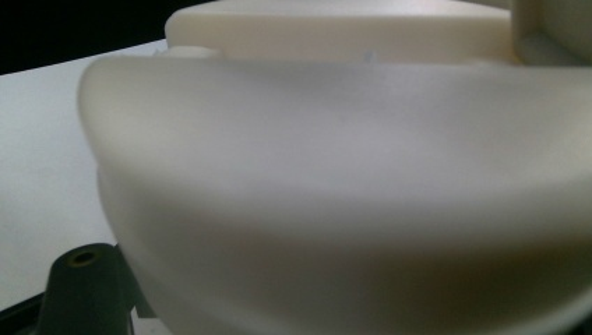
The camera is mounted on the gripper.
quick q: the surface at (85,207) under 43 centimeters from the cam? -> Yep.
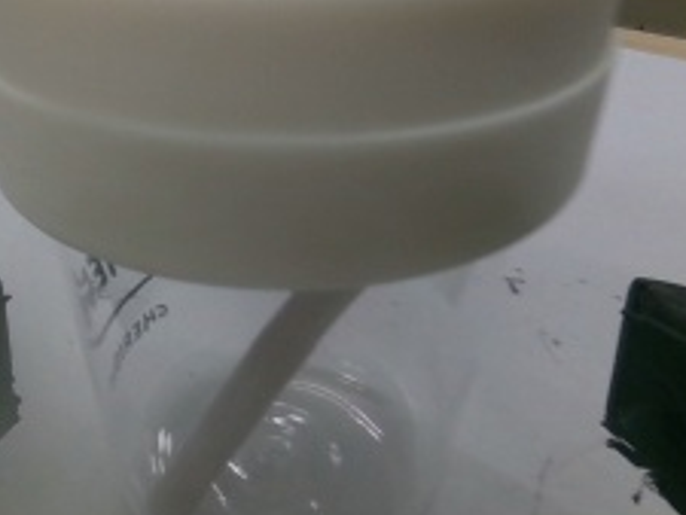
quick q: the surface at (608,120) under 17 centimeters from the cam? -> Nope.
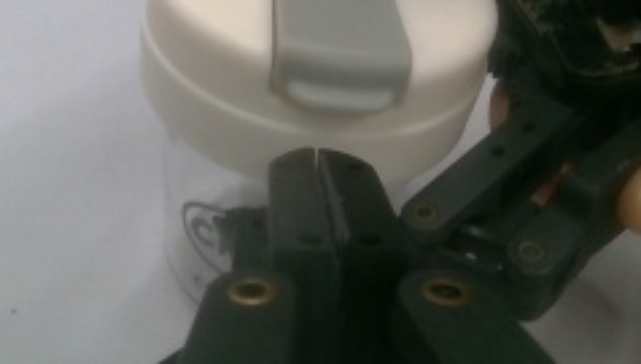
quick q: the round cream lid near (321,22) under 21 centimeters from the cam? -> Yep.
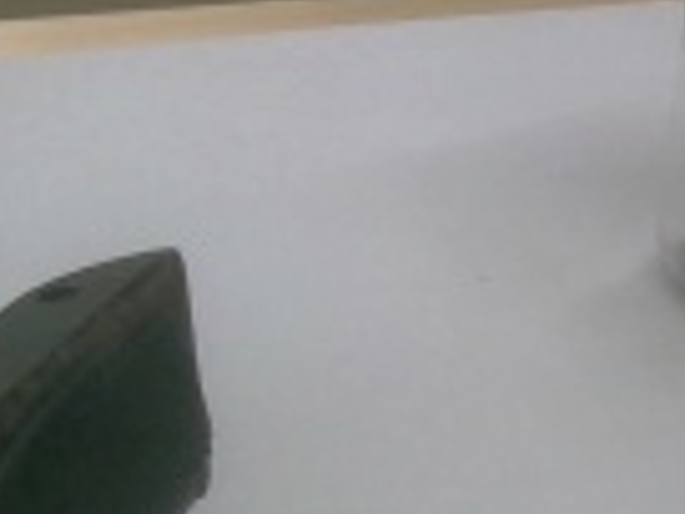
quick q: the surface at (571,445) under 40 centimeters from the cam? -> Yep.
